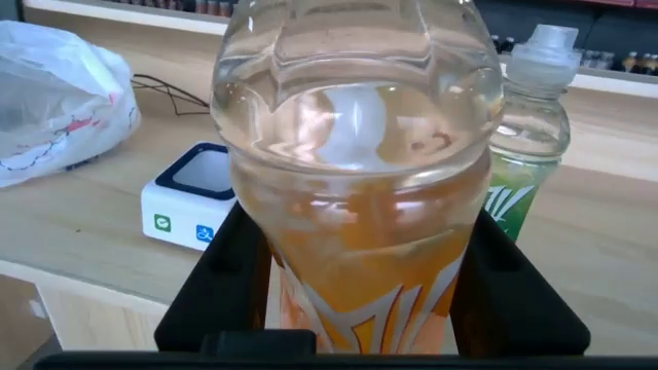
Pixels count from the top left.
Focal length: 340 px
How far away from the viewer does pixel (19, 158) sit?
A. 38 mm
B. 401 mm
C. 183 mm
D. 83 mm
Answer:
B
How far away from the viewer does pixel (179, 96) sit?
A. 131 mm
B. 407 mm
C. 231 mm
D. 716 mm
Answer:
D
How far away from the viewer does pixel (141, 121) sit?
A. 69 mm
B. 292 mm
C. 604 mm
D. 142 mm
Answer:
C
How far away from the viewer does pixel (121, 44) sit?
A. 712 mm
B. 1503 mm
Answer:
A
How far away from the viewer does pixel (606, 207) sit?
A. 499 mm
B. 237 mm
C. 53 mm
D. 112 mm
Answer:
A
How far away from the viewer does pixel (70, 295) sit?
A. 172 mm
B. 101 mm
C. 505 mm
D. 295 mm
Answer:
D
